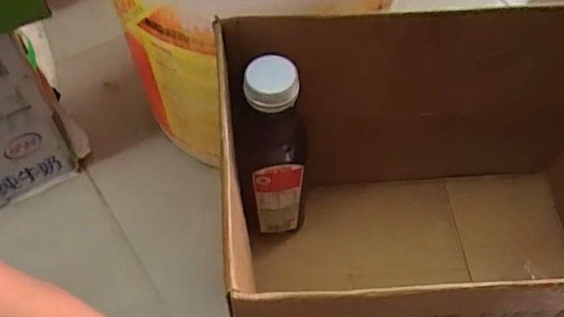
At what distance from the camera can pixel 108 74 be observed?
67.0 centimetres

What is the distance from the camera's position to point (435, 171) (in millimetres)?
581

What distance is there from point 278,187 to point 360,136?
0.115m

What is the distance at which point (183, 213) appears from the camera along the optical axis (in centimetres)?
56.8

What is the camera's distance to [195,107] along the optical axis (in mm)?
505

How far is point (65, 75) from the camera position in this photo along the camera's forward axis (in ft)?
2.281

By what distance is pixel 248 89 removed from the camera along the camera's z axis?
0.399 meters

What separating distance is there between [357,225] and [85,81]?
392 mm

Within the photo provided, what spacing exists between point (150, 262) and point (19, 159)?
17.3cm

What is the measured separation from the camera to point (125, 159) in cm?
62.1

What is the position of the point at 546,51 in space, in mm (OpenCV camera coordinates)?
(210, -84, 444)

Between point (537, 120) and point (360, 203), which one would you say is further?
point (360, 203)

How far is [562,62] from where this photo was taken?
1.487ft

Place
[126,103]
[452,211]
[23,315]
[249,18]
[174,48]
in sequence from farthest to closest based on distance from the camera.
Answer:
[126,103]
[452,211]
[174,48]
[249,18]
[23,315]

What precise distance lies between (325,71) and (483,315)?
240mm

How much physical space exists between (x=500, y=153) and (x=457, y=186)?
2.12 inches

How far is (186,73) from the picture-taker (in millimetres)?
475

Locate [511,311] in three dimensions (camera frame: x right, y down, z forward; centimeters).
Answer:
(13.7, 9.2, 31.5)

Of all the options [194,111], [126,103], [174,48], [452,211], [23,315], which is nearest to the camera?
[23,315]

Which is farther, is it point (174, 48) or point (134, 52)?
point (134, 52)

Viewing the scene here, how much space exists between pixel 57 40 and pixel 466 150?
65.9 centimetres

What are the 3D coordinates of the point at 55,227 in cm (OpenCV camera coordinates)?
(-24.0, 7.3, 55.3)
